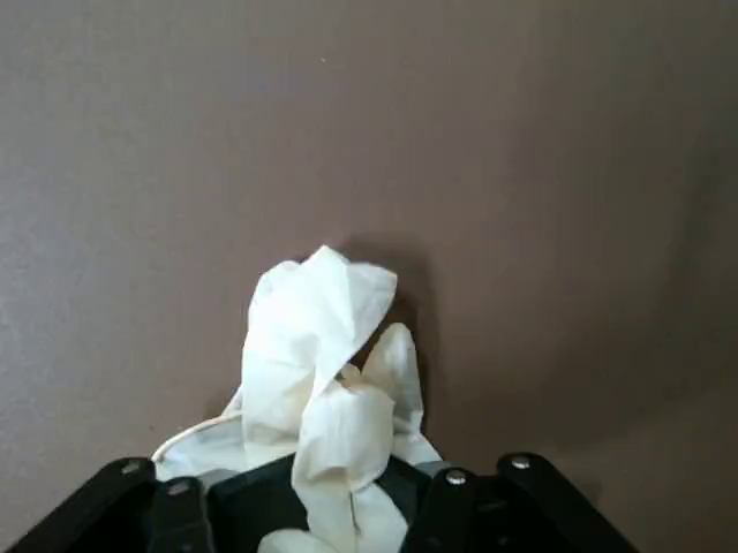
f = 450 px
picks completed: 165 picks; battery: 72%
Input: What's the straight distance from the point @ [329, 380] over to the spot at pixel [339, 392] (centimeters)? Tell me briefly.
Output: 0.5 cm or so.
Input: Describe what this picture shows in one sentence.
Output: A black gripper is at a crumpled, off-white, glove-like item on a plain brown surface.
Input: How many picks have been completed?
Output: 165 picks
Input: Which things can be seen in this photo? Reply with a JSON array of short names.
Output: ["white crumpled glove-like item", "black gripper", "brown surface"]
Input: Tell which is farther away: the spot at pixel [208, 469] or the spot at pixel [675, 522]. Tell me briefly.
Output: The spot at pixel [675, 522], it's more distant.
